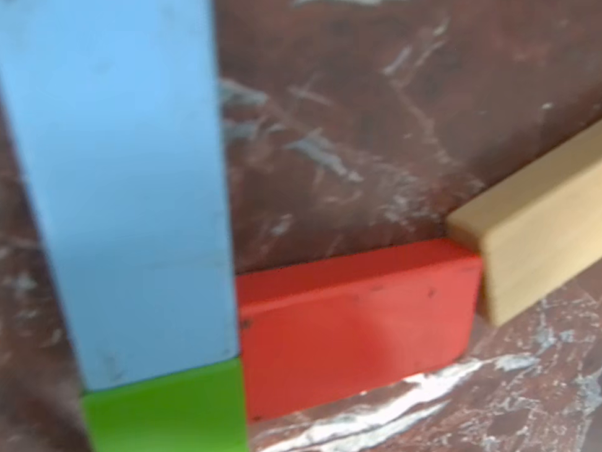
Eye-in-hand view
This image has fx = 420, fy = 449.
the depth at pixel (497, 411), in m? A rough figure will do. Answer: It's 0.15 m away.
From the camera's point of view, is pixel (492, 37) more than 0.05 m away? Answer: Yes.
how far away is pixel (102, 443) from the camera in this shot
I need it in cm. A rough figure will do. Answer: The camera is 8 cm from pixel (102, 443).
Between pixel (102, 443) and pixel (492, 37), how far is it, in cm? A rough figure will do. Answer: Around 11 cm, point to point.
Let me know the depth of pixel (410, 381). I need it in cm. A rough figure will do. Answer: It's 13 cm away.
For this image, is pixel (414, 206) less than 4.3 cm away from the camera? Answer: No.
